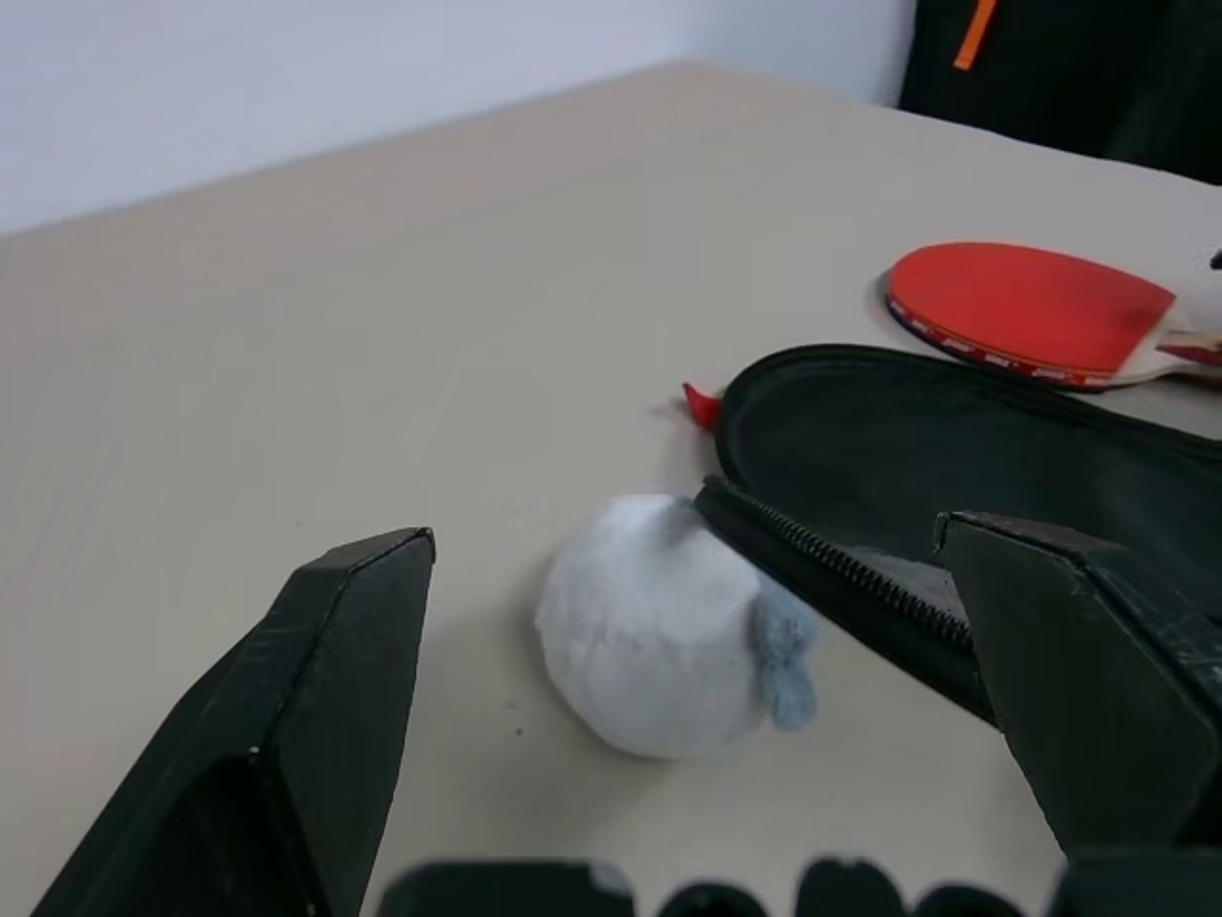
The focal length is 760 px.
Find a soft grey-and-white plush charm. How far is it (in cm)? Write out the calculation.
Position in the image: (676, 648)
Edges: (563, 549), (762, 722)
Apparent span = sqrt((762 - 563)^2 + (722 - 549)^2) = 264 px
Actual span: about 6.4 cm
Distance = focal length * actual span / apparent span = 760 * 6.4 / 264 = 18.4 cm
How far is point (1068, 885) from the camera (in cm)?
4.9
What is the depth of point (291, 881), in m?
0.063
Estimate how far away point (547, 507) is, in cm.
28.7
